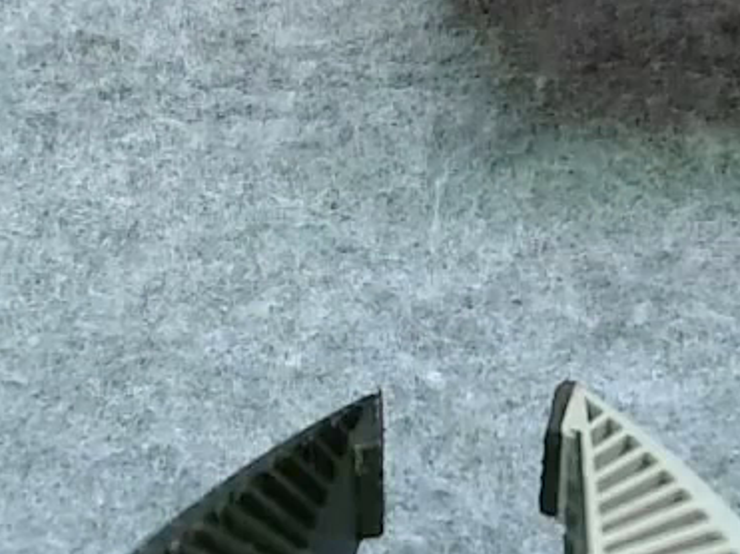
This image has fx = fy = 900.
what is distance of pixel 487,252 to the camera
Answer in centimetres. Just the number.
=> 15.0
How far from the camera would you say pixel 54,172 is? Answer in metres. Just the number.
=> 0.161
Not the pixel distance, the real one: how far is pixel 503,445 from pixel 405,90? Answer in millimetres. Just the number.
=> 62
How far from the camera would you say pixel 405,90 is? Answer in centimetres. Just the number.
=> 15.6
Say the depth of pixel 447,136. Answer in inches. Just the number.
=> 6.0
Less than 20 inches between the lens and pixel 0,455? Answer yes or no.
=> yes
